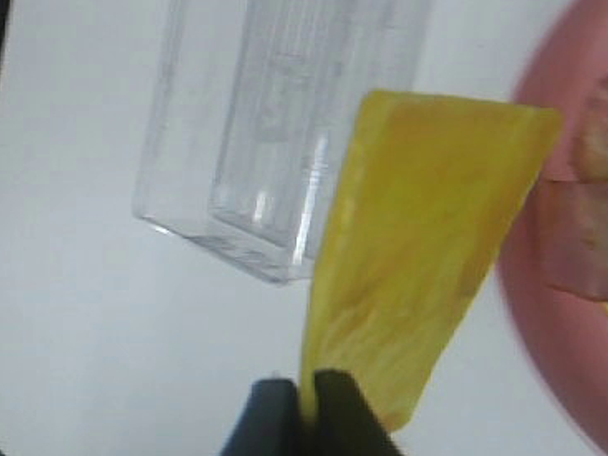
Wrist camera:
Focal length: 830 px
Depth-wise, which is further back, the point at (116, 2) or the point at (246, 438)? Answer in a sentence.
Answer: I'd go with the point at (116, 2).
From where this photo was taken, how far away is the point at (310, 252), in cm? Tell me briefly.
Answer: About 43.8 cm.
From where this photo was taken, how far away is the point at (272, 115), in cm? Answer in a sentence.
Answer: The point at (272, 115) sits about 46.7 cm away.
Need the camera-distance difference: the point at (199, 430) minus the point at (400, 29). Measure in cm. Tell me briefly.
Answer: 8.7 cm more distance.
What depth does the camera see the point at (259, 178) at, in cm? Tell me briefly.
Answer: 47.1 cm or so.
